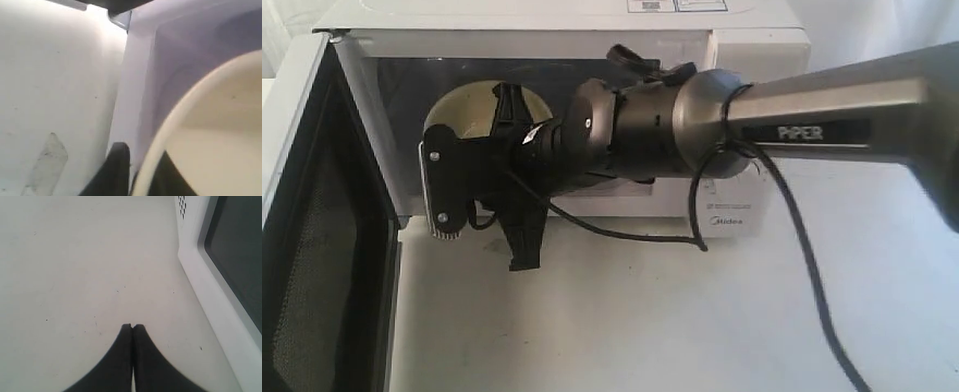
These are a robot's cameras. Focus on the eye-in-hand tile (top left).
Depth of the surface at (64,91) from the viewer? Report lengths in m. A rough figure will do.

The depth is 0.22 m.

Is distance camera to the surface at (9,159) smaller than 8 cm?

no

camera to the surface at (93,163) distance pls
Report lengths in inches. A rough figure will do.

Around 9 in.

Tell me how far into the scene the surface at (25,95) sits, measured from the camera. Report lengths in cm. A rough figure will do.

The surface at (25,95) sits about 20 cm away.

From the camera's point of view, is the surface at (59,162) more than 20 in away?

no

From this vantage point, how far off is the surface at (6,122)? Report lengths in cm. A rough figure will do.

Looks like 19 cm.

